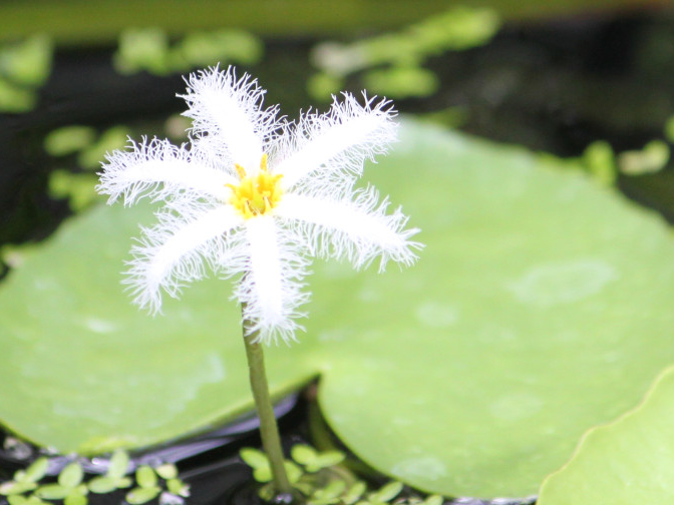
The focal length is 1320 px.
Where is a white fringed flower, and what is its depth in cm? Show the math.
Position in the image: (258, 197)
Endpoints: (110, 200), (372, 188)
Apparent span = sqrt((372 - 110)**2 + (200 - 188)**2) = 262 px
True span ~ 1.6 cm
Distance = focal length * true span / apparent span = 1320 * 1.6 / 262 = 8.1 cm
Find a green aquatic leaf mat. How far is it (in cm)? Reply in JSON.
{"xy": [381, 343], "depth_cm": 10.3}
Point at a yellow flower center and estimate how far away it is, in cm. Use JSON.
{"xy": [256, 190], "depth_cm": 8.0}
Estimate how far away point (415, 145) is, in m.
0.125
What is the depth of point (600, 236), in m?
0.113
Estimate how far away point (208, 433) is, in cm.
9.9
